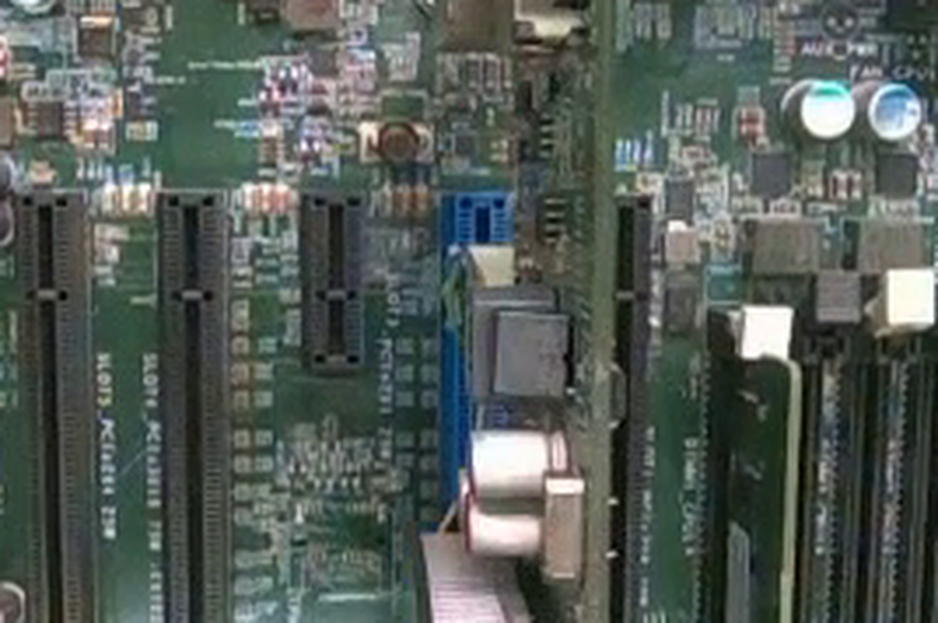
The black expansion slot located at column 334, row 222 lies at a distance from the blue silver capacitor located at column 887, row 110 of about 0.081 m.
